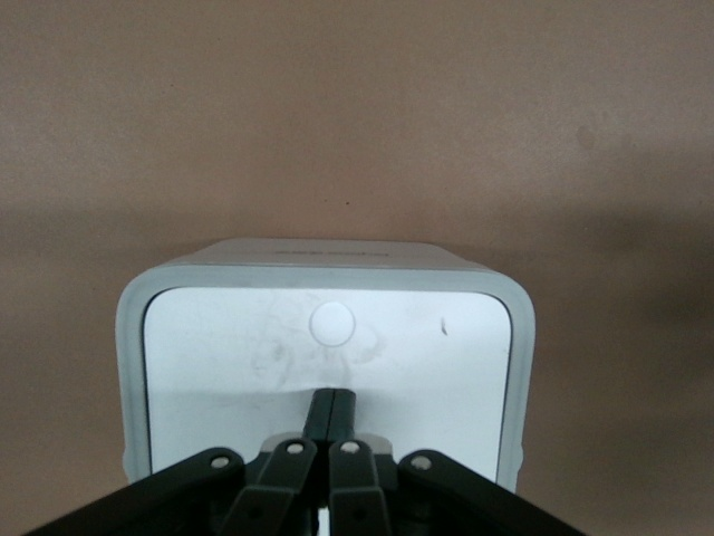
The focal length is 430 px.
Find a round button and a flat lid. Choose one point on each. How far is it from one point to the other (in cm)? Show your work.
Round button: at (331, 323), depth ≈ 15.5 cm
Flat lid: at (223, 357), depth ≈ 15.2 cm
Difference across the image ≈ 4.0 cm
Depth difference = 15.5 - 15.2 = 0.3 cm
Distance = √(difference across the image² + depth difference²) = √(4.0² + 0.3²) = 4.0 cm
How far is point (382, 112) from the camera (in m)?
0.25
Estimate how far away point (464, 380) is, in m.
0.16
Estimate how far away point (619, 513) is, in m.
0.32
